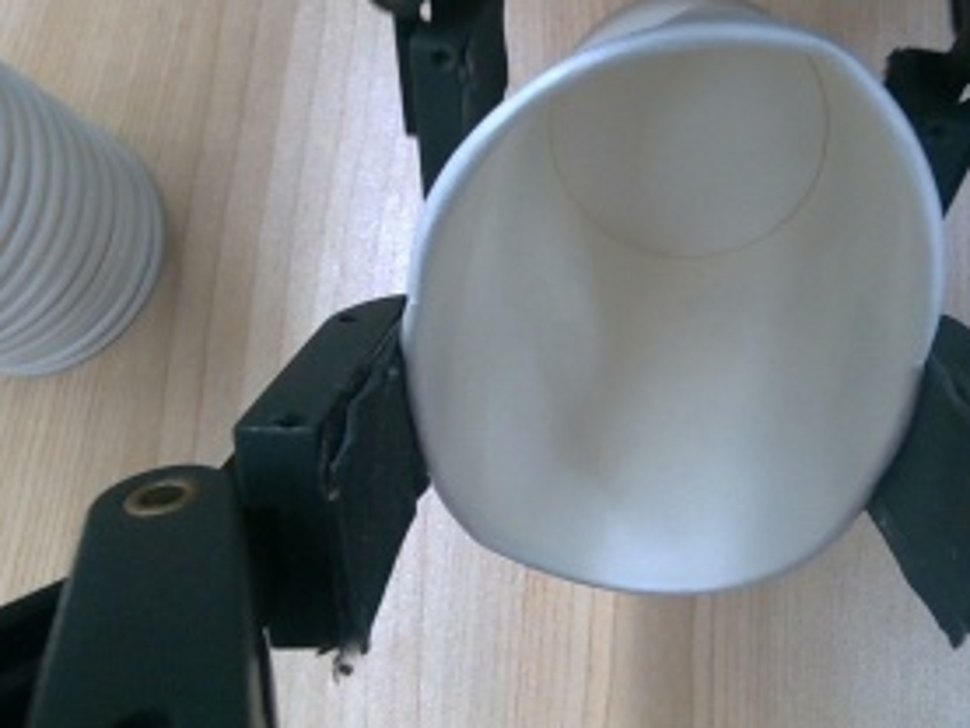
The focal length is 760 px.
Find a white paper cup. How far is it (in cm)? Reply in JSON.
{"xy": [677, 281], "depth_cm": 12.7}
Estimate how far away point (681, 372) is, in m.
0.116
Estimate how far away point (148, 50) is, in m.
0.218
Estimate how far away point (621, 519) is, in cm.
10.2
